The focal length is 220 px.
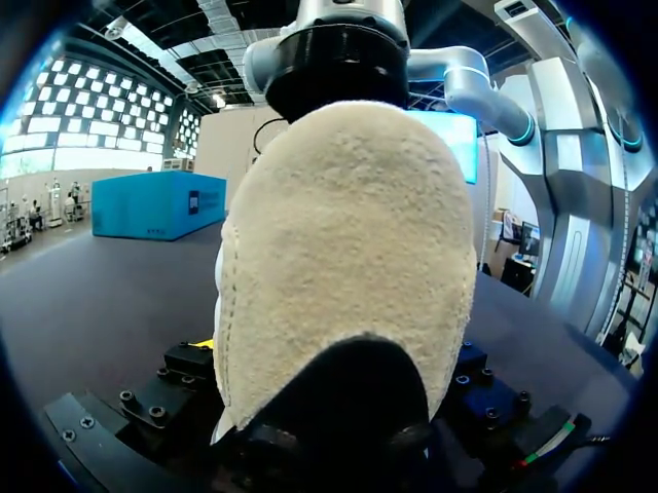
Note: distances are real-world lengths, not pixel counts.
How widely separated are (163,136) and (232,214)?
701.3cm

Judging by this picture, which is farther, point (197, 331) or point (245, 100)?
point (245, 100)

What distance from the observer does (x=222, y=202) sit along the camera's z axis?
2.148ft

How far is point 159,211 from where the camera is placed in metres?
0.33

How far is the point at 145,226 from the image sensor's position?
13.12 inches

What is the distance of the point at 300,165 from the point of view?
0.05 meters

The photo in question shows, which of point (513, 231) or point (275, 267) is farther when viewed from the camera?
point (513, 231)

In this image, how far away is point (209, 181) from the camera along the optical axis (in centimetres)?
50.8

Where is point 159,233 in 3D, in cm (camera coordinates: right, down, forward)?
(-33.7, -3.7, 34.4)

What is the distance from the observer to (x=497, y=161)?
88.13 inches

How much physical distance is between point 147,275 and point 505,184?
3.64 metres

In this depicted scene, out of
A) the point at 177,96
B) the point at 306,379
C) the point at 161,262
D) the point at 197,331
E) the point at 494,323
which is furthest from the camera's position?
the point at 177,96

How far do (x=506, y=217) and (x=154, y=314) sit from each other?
10.914 ft

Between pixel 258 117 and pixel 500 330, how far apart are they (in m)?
2.65

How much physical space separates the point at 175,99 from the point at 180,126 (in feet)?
3.26

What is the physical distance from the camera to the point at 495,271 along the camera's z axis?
2.25 m

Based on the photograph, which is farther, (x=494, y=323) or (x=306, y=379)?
(x=494, y=323)

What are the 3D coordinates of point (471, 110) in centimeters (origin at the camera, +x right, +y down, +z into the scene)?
(33.8, -33.1, 34.2)

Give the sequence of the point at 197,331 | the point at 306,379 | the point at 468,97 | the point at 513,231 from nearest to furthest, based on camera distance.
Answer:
the point at 306,379 → the point at 197,331 → the point at 468,97 → the point at 513,231

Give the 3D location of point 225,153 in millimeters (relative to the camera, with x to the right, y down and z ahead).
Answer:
(-1194, -1159, 2180)

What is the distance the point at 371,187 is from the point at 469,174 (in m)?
1.99

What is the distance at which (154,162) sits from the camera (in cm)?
420.8

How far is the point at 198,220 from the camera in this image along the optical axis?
478mm
